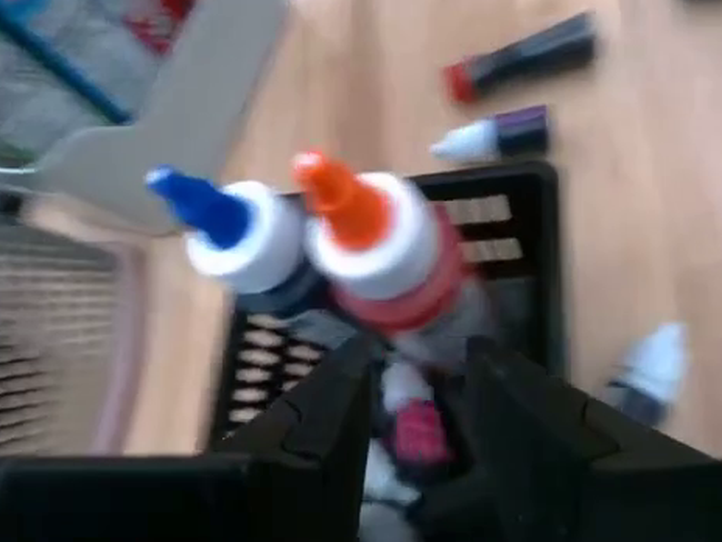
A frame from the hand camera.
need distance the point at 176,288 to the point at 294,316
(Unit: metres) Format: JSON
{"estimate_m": 0.150}
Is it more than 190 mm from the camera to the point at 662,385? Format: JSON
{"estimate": false}
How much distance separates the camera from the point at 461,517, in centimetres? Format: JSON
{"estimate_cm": 15.4}
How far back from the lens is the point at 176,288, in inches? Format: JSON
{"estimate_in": 10.8}
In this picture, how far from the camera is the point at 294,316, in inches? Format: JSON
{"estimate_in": 5.8}
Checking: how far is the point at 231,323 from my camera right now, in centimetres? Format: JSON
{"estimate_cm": 18.1}
